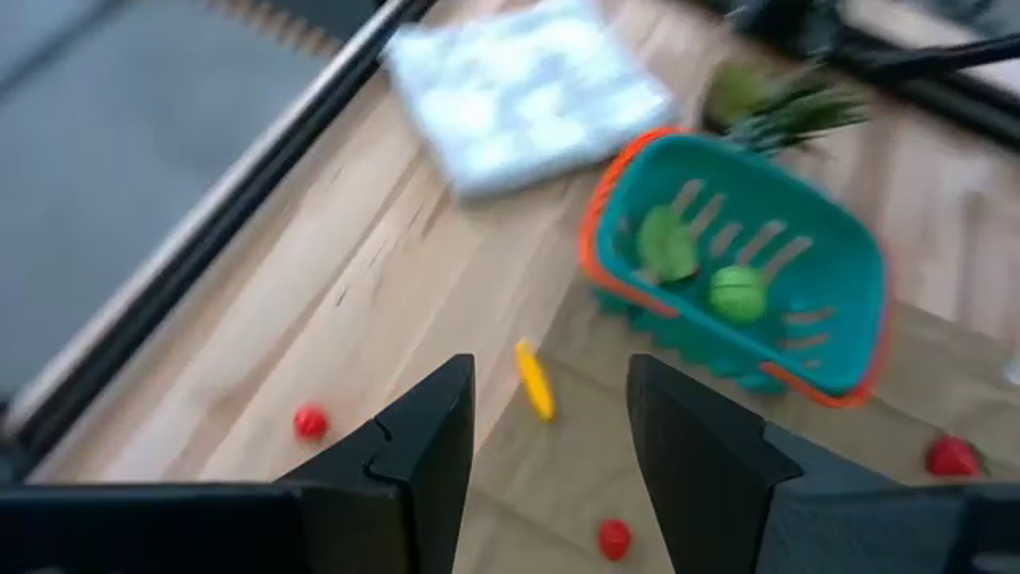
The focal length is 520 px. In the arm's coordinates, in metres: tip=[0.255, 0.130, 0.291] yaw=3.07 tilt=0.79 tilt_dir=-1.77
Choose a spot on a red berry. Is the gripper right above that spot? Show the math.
Red berry: pixel (614, 531)
Going straight down, the gripper lands at: (476, 487)
Gap right in the image ≈ 0.099 m
Gap up in the image ≈ -0.030 m
Image right, in the arm's axes = (cos(yaw), sin(yaw)) = (cos(3.07), sin(3.07)) = (-0.997, 0.072)
Image up, in the arm's axes = (-sin(yaw), cos(yaw)) = (-0.072, -0.997)
Move = gap right × image right + gap up × image up = 0.099 × (-0.997, 0.072) + (-0.030) × (-0.072, -0.997) = (-0.097, 0.037) m
New position = tip + move = (0.255, 0.130) + (-0.097, 0.037) = (0.158, 0.167) m
Length of the move = √((-0.097)² + 0.037²) = 0.104 m
Lined up (within 0.02 m)? 0.104 ≥ 0.02, so no
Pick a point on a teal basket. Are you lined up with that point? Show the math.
Teal basket: pixel (767, 224)
Going straight down, the gripper lands at: (476, 487)
Gap right in the image ≈ 0.249 m
Gap up in the image ≈ 0.218 m
Image right, in the arm's axes = (cos(yaw), sin(yaw)) = (cos(3.07), sin(3.07)) = (-0.997, 0.072)
Image up, in the arm's axes = (-sin(yaw), cos(yaw)) = (-0.072, -0.997)
Move = gap right × image right + gap up × image up = 0.249 × (-0.997, 0.072) + 0.218 × (-0.072, -0.997) = (-0.264, -0.199) m
New position = tip + move = (0.255, 0.130) + (-0.264, -0.199) = (-0.009, -0.069) m
Length of the move = √((-0.264)² + (-0.199)²) = 0.331 m
Lined up (within 0.02 m)? 0.331 ≥ 0.02, so no
